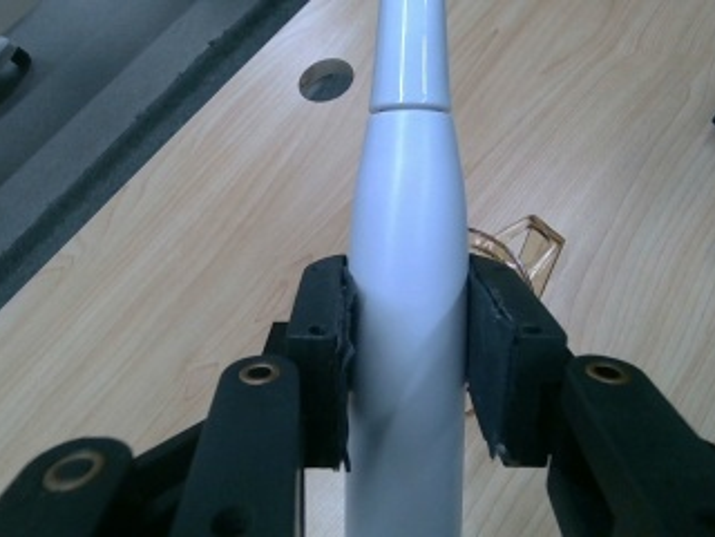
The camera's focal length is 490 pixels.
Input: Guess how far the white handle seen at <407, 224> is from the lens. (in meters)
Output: From where the picture was taken, the white handle seen at <407, 224> is about 0.093 meters away.
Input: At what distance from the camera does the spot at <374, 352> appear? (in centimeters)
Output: The spot at <374, 352> has a depth from the camera of 9.4 centimeters.
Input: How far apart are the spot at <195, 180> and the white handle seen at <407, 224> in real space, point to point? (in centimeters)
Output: Measured point to point, the spot at <195, 180> and the white handle seen at <407, 224> are 34.7 centimeters apart.
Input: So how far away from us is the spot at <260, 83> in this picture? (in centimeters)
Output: In this image, the depth of the spot at <260, 83> is roughly 43.3 centimeters.
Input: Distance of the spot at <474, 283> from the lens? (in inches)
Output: From where the picture was taken, the spot at <474, 283> is about 3.8 inches away.
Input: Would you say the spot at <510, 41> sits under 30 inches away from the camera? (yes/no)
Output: Yes.
